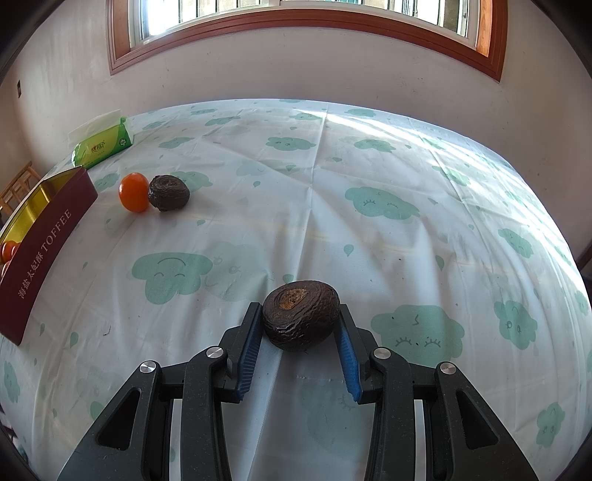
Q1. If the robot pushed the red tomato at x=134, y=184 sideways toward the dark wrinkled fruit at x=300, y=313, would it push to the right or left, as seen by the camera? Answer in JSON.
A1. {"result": "right"}

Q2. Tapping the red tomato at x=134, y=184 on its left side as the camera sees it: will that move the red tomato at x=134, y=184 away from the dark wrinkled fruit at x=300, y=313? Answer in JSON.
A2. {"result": "no"}

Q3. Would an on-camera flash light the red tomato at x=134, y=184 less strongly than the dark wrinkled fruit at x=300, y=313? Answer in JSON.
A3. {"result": "yes"}

